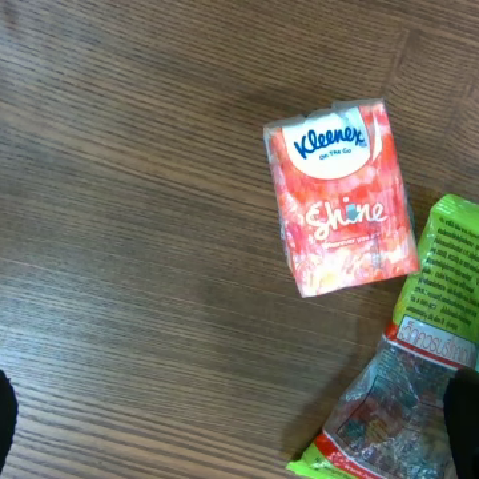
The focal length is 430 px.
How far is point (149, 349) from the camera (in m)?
0.23
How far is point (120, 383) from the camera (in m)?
0.23
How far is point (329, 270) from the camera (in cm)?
18.5
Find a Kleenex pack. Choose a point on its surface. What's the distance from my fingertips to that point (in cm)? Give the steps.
Where the fingertips would meet: pixel (228, 393), depth ≈ 9.5 cm
Kleenex pack: pixel (341, 194), depth ≈ 17.6 cm
Forward = object depth - fingertip depth = 17.6 - 9.5 = 8.1 cm
Right of the fingertips ≈ 4.5 cm
Down from the fingertips ≈ -5.2 cm
Total distance = √(forward² + right² + down²) = √(8.1² + 4.5² + (-5.2)²) = 10.6 cm
